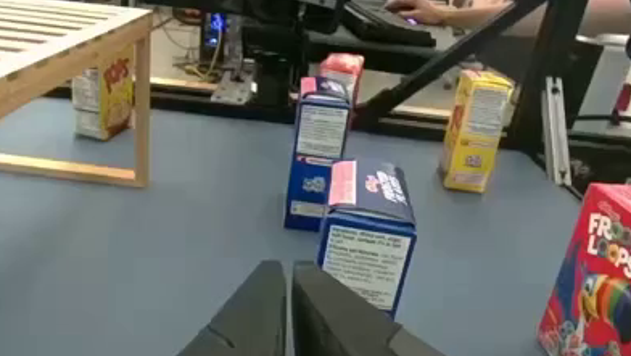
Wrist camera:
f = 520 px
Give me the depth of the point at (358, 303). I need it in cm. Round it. 8 cm.
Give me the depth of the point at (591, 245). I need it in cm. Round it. 33 cm.
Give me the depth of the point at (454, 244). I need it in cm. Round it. 50 cm.
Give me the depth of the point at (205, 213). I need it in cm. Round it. 47 cm.
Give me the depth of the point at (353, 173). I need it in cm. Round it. 29 cm.
